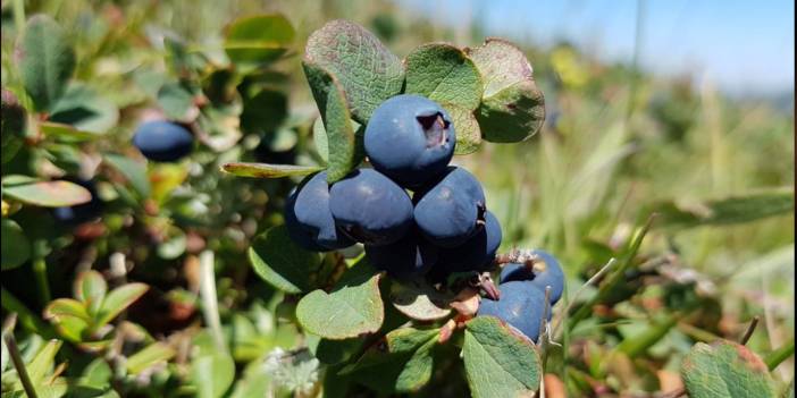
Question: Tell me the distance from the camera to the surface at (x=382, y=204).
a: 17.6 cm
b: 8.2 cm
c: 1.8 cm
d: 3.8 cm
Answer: b

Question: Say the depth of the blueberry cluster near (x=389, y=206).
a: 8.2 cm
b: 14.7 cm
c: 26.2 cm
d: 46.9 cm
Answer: a

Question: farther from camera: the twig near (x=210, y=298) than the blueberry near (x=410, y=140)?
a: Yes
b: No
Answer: a

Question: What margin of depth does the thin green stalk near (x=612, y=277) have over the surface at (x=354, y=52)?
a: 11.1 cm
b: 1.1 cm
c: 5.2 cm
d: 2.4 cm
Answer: d

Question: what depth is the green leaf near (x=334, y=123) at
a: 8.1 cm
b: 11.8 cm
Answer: a

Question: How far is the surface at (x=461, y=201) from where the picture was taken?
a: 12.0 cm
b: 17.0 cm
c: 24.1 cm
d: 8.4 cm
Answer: d

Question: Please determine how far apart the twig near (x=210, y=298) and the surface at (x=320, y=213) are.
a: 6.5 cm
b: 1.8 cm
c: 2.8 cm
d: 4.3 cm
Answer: d

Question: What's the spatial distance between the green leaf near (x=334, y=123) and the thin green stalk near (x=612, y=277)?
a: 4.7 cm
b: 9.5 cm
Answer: a

